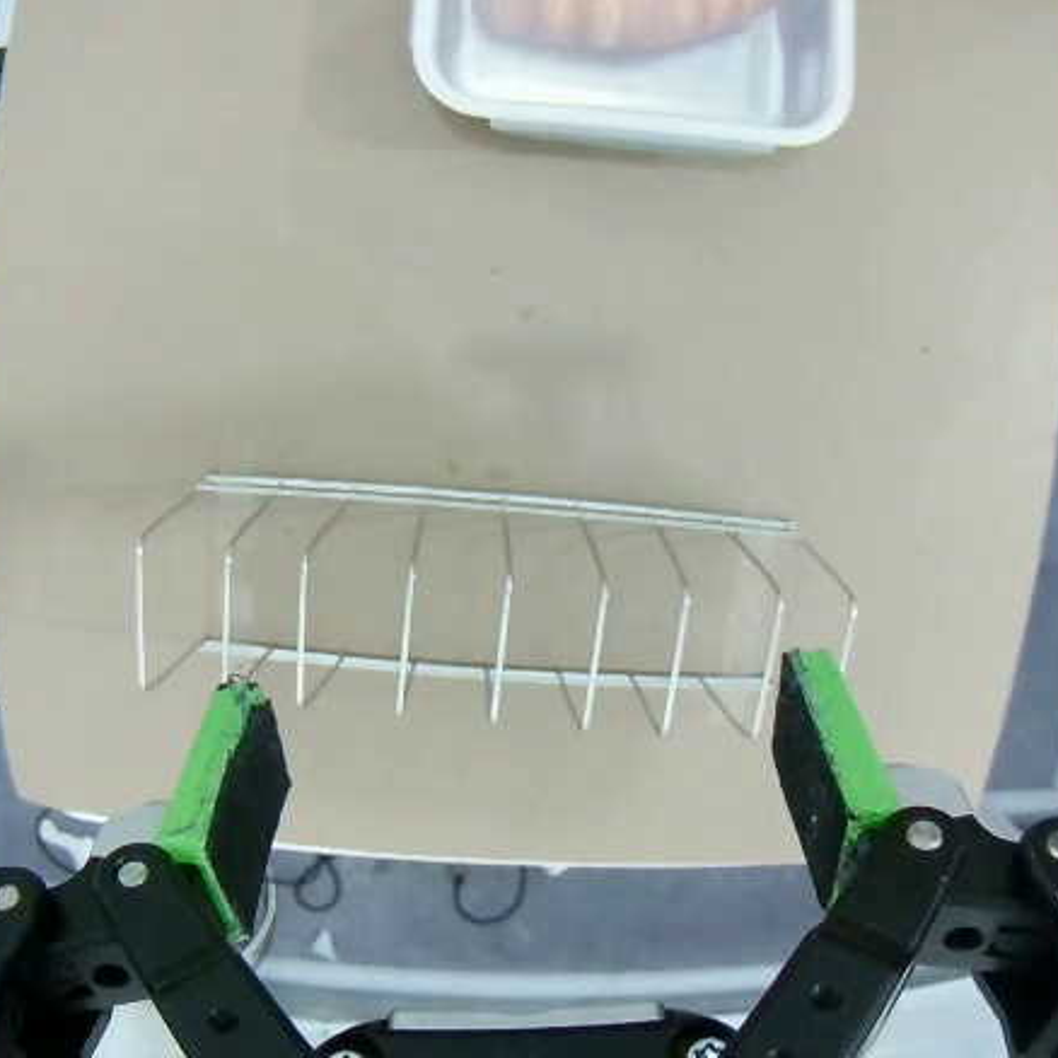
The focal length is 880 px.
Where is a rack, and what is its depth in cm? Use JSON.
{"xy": [578, 597], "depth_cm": 43.8}
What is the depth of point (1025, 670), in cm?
143.1
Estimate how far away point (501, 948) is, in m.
1.514
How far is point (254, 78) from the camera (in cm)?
39.4
